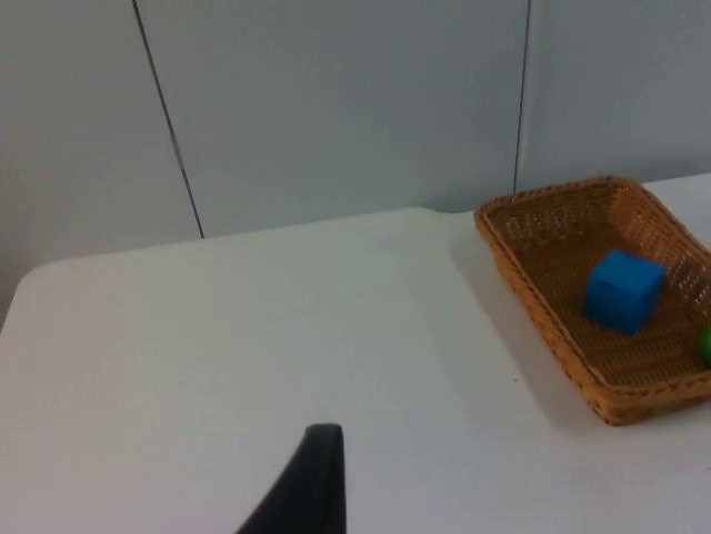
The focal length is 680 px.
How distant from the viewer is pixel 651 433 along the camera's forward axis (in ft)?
1.887

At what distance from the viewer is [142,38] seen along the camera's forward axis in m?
0.680

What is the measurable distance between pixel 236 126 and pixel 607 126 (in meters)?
0.449

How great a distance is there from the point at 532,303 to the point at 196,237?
0.429 meters

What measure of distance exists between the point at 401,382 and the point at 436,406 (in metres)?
0.044

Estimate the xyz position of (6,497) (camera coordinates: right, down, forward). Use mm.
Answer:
(-297, 183, 576)

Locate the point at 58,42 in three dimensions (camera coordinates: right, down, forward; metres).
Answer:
(-0.293, -0.229, 0.667)

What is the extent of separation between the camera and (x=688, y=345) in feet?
2.066

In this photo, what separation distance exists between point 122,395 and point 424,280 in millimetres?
335

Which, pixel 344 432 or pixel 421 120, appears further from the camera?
pixel 421 120

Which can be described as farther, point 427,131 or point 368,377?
point 427,131

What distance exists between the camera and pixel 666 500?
526mm

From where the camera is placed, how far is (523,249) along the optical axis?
766 mm

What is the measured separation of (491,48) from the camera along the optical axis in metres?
0.745

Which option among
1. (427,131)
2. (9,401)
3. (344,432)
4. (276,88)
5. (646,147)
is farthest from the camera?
(646,147)

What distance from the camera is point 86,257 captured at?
84.5 cm

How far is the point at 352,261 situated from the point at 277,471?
0.963ft

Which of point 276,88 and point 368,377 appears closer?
point 368,377

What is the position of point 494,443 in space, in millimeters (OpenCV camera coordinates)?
(115, 139, 580)

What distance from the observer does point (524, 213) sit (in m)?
0.752

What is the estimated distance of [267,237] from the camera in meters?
0.852

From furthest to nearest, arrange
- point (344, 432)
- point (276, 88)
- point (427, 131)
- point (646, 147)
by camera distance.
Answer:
point (646, 147)
point (427, 131)
point (276, 88)
point (344, 432)

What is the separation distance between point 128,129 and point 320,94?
0.691ft
